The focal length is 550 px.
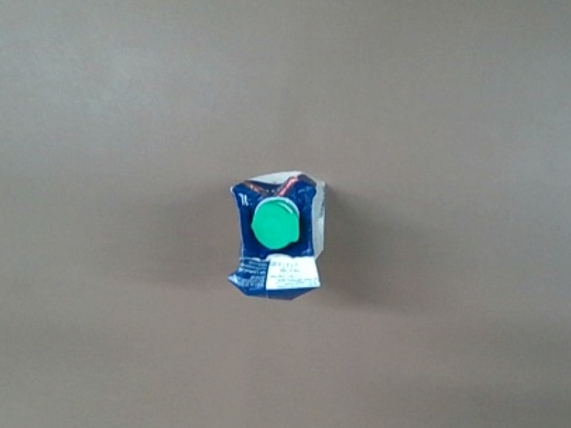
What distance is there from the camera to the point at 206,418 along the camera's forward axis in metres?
0.588

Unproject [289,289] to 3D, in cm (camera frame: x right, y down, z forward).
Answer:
(0.2, 5.1, 36.7)

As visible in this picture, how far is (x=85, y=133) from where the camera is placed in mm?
574

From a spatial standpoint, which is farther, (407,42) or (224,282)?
(224,282)

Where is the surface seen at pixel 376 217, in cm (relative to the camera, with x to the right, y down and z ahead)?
(9.2, 0.4, 55.3)

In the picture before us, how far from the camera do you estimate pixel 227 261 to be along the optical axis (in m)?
0.571

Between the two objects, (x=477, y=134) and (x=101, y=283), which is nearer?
(x=477, y=134)

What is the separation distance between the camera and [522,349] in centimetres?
55.0

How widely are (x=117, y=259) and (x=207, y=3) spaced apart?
276 mm

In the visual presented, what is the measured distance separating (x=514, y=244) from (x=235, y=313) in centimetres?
29.5

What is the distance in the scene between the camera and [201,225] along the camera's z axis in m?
0.571

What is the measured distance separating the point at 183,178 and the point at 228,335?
0.567 ft

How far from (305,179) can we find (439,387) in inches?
11.53

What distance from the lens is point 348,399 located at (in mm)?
571

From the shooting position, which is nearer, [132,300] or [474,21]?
[474,21]

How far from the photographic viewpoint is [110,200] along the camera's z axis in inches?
22.74

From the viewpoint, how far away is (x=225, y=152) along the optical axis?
56.2cm

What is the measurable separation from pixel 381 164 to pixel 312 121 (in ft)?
0.264

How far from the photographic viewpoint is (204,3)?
0.552 m

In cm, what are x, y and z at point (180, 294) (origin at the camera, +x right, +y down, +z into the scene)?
(-11.2, 8.7, 57.9)

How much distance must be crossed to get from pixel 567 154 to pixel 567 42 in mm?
104
